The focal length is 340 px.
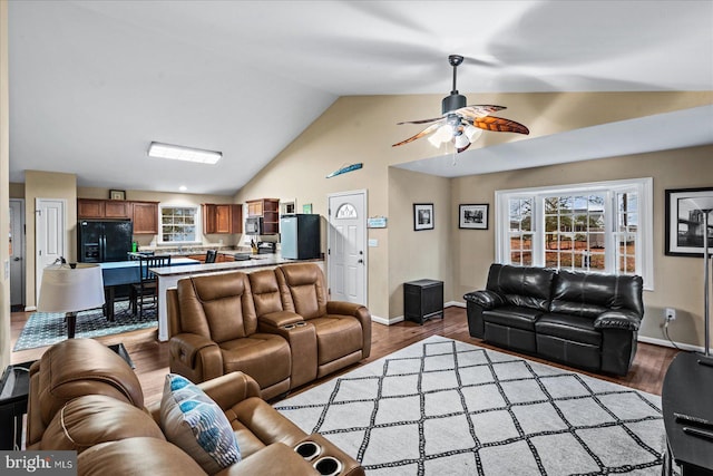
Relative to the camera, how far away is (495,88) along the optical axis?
3729 mm

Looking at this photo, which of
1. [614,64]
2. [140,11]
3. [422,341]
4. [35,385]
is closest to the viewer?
[35,385]

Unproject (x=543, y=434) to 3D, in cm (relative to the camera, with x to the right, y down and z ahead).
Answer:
(130, 137, 239)

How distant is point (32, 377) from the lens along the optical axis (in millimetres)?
1473

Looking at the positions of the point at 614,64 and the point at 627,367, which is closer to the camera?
the point at 614,64

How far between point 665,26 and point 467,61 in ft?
4.60

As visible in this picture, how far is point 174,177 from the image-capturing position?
734 cm

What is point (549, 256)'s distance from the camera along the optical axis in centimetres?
521

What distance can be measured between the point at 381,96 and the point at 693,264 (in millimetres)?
4363

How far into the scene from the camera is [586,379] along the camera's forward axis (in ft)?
10.6

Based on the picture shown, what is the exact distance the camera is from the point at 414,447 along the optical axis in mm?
2270

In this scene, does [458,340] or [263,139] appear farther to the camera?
[263,139]

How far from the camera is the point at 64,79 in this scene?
425 cm

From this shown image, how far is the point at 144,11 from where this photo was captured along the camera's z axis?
310 cm

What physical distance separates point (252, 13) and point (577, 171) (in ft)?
14.6

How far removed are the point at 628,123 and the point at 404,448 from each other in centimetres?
337

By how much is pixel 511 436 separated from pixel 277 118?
5549mm

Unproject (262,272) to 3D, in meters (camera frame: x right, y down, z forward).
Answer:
(-0.97, 0.36, 3.54)

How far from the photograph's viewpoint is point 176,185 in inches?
306

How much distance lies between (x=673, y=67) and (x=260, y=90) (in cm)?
468

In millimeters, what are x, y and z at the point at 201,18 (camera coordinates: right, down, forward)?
(-1367, -1930, 3018)

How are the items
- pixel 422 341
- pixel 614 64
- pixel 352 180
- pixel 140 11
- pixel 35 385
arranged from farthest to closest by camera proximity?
pixel 352 180
pixel 422 341
pixel 140 11
pixel 614 64
pixel 35 385
